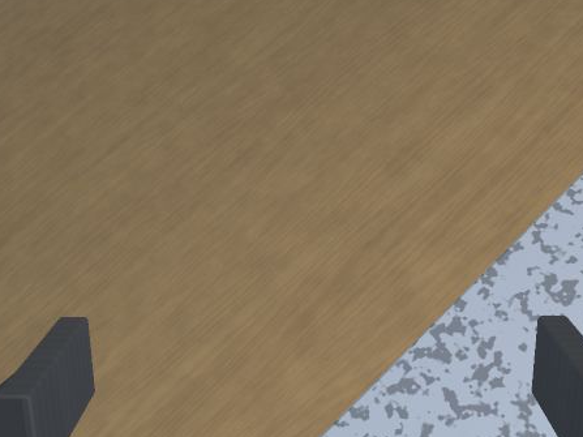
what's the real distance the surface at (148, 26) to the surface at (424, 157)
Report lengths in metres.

~0.96 m

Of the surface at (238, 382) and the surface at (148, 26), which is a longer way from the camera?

The surface at (148, 26)

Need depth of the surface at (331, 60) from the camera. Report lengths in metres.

~1.55 m

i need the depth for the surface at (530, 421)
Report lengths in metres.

~0.40 m

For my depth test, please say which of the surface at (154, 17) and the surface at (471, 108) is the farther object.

The surface at (154, 17)

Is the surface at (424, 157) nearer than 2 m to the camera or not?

Yes

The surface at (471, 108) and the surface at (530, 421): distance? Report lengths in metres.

~1.03 m

